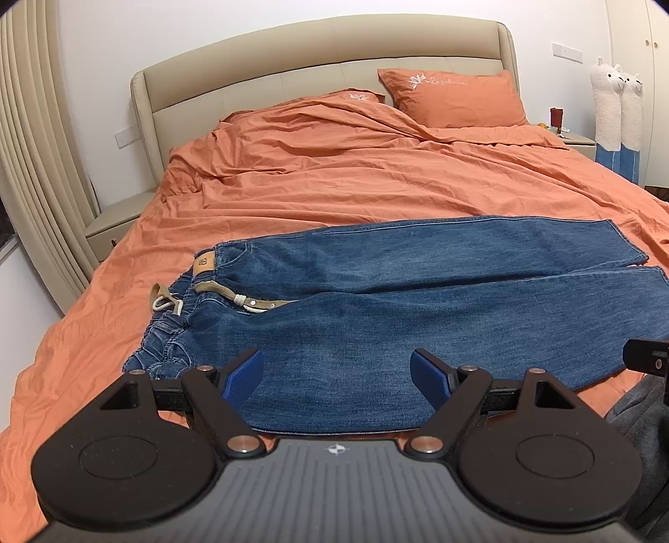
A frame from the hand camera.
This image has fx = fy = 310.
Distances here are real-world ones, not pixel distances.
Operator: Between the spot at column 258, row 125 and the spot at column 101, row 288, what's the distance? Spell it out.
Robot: Seventy-eight centimetres
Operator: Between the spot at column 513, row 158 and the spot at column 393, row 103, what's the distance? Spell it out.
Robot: Sixty-seven centimetres
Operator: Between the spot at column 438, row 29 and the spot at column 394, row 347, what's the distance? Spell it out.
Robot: One hundred fifty-five centimetres
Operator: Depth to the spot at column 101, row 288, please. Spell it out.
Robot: Fifty-seven centimetres
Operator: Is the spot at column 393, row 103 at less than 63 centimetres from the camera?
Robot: No
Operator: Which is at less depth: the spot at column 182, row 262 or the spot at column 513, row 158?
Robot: The spot at column 182, row 262
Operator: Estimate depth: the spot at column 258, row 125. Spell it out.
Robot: One hundred one centimetres
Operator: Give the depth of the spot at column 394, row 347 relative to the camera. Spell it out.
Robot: Thirty-eight centimetres
